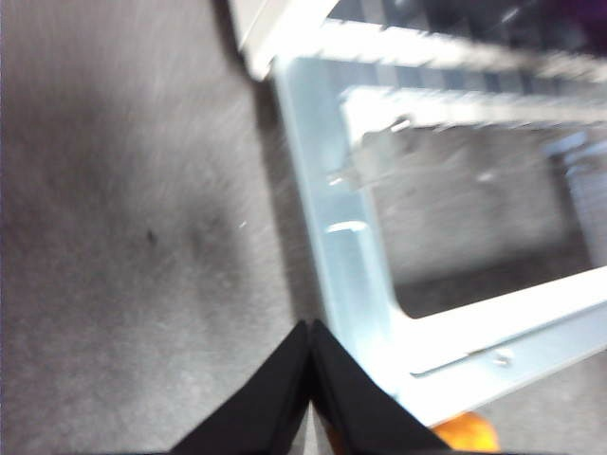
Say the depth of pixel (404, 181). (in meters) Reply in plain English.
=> The camera is separated from pixel (404, 181) by 0.260 m.
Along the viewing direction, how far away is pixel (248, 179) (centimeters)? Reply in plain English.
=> In this image, the depth of pixel (248, 179) is roughly 21.4 cm.
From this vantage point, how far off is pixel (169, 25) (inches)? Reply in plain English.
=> The camera sees pixel (169, 25) at a depth of 8.5 in.
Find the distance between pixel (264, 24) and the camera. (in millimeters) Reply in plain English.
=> Pixel (264, 24) is at a depth of 177 mm.
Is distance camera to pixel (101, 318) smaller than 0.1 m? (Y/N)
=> N
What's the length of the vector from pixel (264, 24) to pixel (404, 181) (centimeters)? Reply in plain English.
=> In the real scene, pixel (264, 24) and pixel (404, 181) are separated by 12.5 cm, point to point.
